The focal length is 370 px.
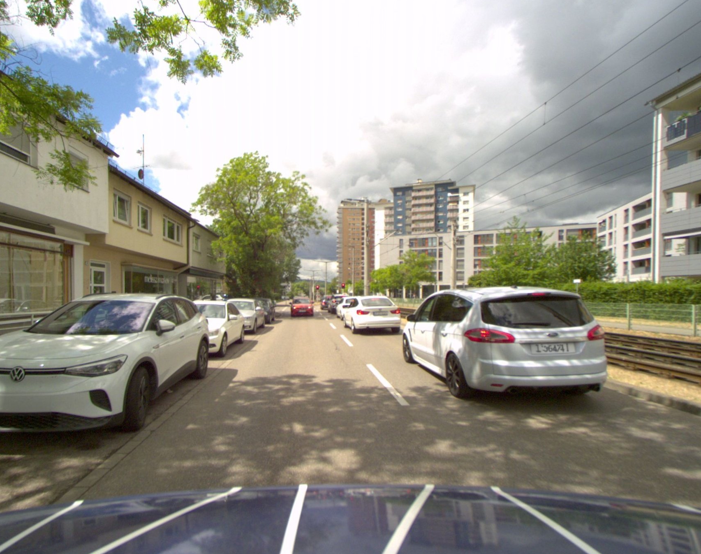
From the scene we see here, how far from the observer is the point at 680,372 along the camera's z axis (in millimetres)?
9373

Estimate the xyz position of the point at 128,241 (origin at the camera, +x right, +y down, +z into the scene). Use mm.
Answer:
(-9704, -1556, 15249)

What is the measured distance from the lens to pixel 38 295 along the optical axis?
10.3 meters

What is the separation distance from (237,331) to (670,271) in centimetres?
2781

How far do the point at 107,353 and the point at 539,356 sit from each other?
5114mm

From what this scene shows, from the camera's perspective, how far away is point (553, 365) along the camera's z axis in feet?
15.5

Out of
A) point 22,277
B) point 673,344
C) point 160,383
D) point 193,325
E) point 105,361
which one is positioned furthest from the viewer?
point 673,344

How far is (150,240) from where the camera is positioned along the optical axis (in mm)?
17465

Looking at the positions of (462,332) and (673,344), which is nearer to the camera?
(462,332)

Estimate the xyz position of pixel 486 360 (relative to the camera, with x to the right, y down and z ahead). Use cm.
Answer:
(167, 106, 493)

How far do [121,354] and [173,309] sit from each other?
2016 millimetres

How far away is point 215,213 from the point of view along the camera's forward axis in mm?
26578

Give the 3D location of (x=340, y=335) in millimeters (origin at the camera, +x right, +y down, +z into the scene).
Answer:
(-545, 2479, 15623)

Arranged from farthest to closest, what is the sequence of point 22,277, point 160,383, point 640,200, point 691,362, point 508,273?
point 640,200 > point 508,273 > point 691,362 > point 22,277 > point 160,383

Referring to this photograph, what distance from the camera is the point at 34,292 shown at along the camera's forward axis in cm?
1019

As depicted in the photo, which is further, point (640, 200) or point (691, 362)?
point (640, 200)

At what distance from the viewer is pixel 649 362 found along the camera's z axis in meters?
10.2

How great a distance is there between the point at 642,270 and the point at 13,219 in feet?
242

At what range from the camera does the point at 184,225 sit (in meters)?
22.7

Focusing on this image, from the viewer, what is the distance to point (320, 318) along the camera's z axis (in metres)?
27.0

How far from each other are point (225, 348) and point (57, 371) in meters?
6.04

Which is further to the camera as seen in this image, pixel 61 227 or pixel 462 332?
pixel 61 227

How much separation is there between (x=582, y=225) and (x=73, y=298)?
92870mm
